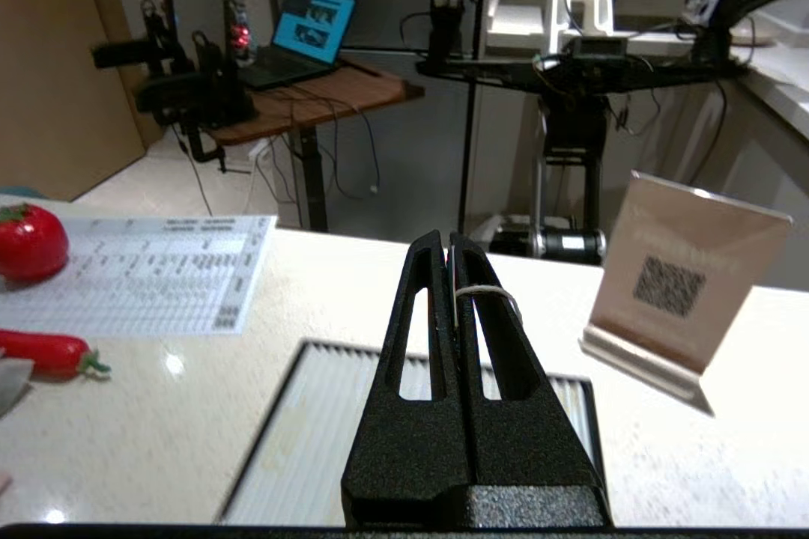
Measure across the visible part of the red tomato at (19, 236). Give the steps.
Real size ~ 8.3 cm
Edges: (4, 205), (41, 280)
Size in pixels = sqrt((41 - 4)**2 + (280 - 205)**2) = 84 px
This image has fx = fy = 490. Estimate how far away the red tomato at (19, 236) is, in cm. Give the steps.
Distance = focal length * real size / size in pixels = 490 * 8.3 / 84 = 48.4 cm
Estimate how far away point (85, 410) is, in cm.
37.4
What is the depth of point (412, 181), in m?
1.891
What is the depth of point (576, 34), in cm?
117.9
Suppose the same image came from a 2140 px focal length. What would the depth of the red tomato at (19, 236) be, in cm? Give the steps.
Distance = focal length * real size / size in pixels = 2140 * 8.3 / 84 = 211.5 cm
